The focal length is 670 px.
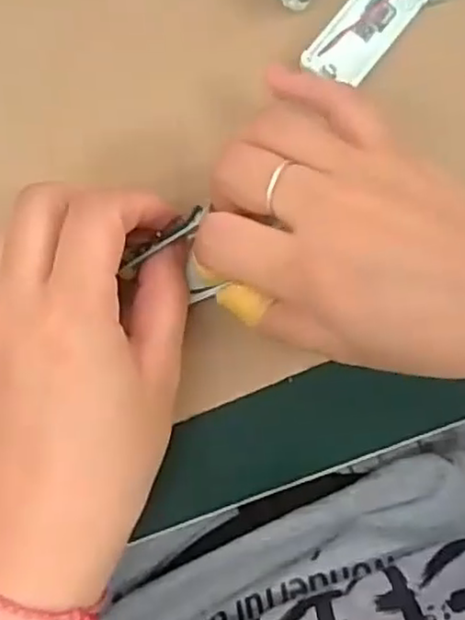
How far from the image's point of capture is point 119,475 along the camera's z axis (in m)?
0.218

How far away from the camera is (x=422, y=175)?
0.217 metres

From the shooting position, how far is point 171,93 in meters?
0.263

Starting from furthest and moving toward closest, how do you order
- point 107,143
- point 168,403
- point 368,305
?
point 107,143 > point 168,403 > point 368,305

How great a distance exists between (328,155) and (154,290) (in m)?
0.075

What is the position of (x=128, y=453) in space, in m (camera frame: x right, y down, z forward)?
(-0.032, 0.045, 0.218)

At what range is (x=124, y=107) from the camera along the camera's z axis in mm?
261

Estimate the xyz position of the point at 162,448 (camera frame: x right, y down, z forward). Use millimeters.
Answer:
(-23, 46, 231)

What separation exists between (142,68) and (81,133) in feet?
0.121

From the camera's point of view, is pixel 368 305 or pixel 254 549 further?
pixel 254 549

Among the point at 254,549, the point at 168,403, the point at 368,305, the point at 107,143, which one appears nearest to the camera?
the point at 368,305

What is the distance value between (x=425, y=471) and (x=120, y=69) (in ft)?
0.745

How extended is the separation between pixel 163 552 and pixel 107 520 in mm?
132

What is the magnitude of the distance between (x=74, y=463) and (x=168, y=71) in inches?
6.04

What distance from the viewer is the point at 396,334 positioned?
0.675ft

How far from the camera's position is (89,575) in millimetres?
220

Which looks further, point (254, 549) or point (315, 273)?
point (254, 549)

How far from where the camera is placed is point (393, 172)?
0.214m

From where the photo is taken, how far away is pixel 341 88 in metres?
0.228

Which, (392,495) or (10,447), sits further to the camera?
(392,495)

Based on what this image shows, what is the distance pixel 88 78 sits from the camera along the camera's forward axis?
260 mm

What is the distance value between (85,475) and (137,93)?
0.477 ft

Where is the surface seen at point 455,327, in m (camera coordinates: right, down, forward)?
(0.070, 0.006, 0.208)
